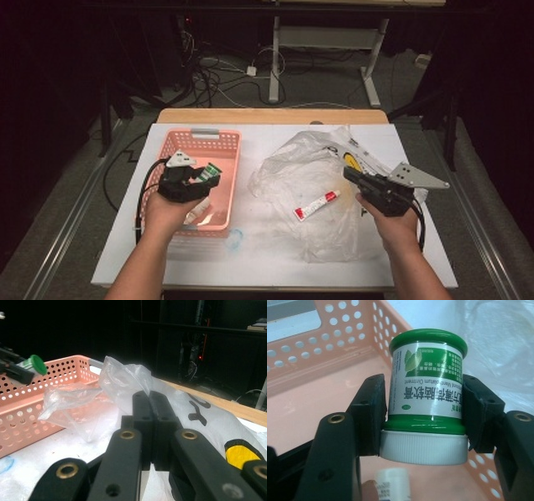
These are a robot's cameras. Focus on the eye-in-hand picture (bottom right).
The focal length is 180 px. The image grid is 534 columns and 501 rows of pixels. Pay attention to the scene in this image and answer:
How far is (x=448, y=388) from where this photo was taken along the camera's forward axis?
0.285ft

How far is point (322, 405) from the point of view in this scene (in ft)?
0.716

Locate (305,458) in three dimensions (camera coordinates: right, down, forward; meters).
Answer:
(-0.038, 0.023, 0.074)

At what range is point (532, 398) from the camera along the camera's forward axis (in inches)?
9.21

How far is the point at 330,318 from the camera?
211mm

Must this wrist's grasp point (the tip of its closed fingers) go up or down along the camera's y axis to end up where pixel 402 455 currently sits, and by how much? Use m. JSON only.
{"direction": "down", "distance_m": 0.029}

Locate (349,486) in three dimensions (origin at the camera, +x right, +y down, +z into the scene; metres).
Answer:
(-0.013, 0.022, 0.047)

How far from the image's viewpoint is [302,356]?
8.94 inches

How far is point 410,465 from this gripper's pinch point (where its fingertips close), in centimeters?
10.6

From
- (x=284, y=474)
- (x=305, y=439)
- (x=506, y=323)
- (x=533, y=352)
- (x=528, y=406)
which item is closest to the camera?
(x=284, y=474)

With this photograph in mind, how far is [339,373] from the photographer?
0.243m

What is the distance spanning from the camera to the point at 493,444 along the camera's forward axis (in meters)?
0.081

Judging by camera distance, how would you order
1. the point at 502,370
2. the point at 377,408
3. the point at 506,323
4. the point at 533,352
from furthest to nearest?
the point at 506,323, the point at 533,352, the point at 502,370, the point at 377,408

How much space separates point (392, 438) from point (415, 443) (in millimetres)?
11

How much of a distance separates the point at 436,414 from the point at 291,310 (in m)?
0.193

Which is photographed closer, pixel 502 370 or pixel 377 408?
pixel 377 408

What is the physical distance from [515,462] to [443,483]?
12.7 cm

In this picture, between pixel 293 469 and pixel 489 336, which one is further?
pixel 489 336

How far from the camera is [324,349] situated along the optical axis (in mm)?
235

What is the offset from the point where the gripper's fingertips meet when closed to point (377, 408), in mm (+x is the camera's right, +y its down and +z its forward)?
(-22, 8, -20)

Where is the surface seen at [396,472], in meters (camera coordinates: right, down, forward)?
(-0.004, 0.060, 0.153)

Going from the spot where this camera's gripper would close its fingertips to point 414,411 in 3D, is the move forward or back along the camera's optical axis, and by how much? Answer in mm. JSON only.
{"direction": "back", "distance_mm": 23}

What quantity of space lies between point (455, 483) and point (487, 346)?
213mm

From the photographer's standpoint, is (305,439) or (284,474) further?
(305,439)

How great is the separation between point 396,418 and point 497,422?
46 mm

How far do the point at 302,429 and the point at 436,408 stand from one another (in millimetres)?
173

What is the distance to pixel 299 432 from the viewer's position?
0.656ft
